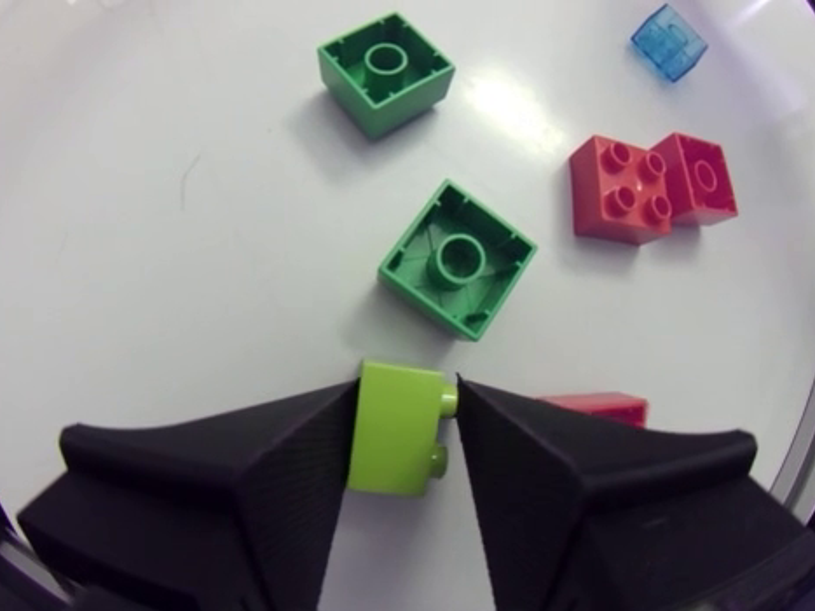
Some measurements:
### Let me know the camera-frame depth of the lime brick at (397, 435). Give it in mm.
92 mm

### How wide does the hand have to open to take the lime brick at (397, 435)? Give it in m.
0.020 m

